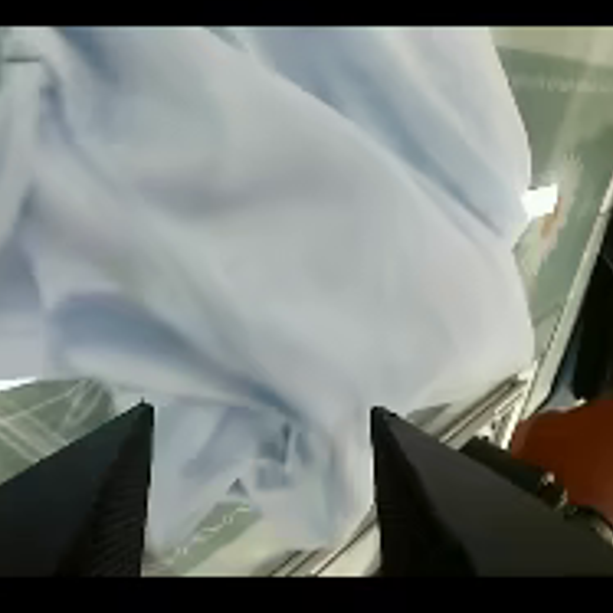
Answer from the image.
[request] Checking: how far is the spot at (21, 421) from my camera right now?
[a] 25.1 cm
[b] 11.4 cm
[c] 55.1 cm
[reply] [a] 25.1 cm
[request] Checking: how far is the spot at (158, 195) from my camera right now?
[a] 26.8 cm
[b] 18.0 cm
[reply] [a] 26.8 cm
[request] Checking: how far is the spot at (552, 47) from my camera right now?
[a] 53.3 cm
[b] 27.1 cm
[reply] [a] 53.3 cm
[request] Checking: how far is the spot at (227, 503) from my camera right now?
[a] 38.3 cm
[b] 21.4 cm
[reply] [a] 38.3 cm
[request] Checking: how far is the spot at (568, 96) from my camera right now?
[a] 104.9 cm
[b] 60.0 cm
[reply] [b] 60.0 cm
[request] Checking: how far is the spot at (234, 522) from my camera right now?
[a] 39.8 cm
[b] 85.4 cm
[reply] [a] 39.8 cm
